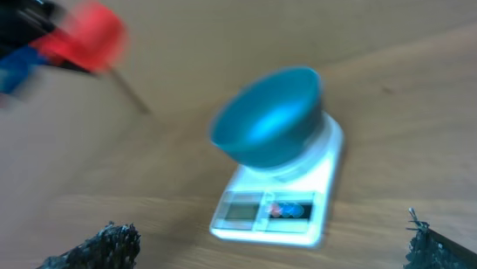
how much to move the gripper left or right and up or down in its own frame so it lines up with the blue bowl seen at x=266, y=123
Left 1.9 cm and down 9.7 cm
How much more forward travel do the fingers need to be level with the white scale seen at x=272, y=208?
~20.9 cm
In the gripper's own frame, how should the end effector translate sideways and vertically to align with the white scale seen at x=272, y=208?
Left 0.7 cm and down 15.1 cm
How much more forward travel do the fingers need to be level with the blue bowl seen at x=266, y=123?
~35.3 cm
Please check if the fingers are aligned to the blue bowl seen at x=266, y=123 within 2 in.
No
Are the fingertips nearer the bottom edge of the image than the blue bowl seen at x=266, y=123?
Yes
